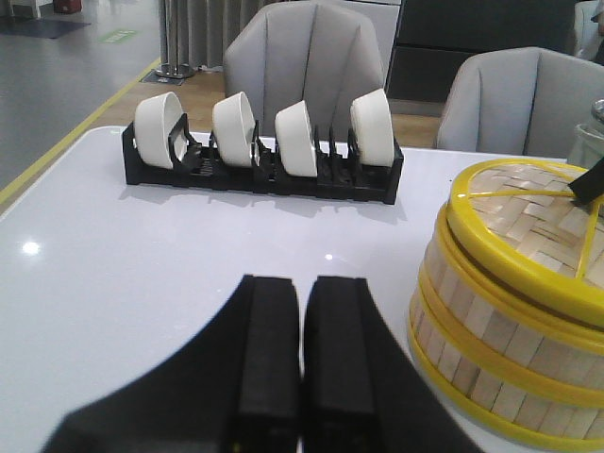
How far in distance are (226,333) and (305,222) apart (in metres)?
0.55

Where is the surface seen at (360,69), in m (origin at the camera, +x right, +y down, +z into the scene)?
(0.172, -0.404, 1.377)

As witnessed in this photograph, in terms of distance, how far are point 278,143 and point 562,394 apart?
0.46m

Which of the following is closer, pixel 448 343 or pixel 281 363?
pixel 281 363

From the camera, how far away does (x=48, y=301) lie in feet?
1.54

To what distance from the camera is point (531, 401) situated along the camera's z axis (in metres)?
0.36

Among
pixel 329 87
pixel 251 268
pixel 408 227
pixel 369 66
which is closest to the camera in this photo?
pixel 251 268

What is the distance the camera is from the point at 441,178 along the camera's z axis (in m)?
0.80

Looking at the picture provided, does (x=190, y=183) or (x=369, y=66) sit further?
(x=369, y=66)

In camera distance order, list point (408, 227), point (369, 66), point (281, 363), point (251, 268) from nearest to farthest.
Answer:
point (281, 363), point (251, 268), point (408, 227), point (369, 66)

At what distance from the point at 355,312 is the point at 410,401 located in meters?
0.03

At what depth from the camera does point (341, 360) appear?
83 millimetres

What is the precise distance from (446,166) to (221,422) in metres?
0.84

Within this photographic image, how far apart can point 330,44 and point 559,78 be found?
2.173 feet

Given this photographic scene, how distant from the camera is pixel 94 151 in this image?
30.19 inches

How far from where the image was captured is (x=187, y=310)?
1.559 feet

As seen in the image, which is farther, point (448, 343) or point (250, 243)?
point (250, 243)

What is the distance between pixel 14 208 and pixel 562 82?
3.559ft

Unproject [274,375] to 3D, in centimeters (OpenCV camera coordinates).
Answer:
(-0.5, 2.9, 7.8)

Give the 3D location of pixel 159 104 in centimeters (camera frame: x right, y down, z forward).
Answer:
(-20.4, -14.5, 66.4)

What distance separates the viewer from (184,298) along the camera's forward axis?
0.49m

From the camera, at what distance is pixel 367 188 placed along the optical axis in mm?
694

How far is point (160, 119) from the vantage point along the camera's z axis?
2.139 ft
